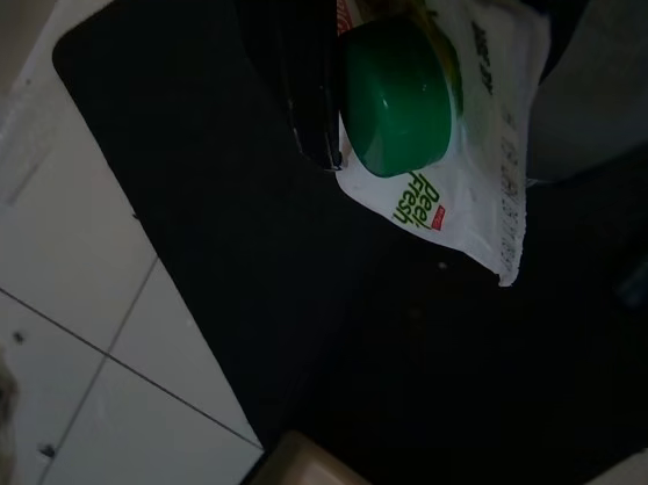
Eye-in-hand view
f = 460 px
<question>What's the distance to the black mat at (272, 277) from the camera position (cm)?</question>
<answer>67.9cm.</answer>
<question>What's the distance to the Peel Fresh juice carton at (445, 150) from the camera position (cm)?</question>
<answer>8.3cm.</answer>
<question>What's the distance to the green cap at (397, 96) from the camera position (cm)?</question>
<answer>7.2cm.</answer>
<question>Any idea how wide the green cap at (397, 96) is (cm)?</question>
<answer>2.0cm.</answer>
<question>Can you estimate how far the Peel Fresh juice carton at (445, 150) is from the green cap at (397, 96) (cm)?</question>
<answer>1.6cm.</answer>
